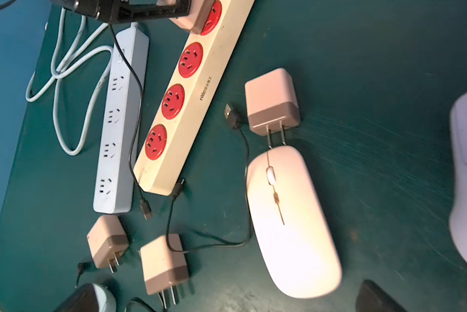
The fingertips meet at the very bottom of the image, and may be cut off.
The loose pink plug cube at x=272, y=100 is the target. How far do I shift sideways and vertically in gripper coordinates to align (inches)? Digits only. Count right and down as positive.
+1.7, -0.9
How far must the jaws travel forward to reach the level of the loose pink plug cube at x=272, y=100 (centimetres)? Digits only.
16.3
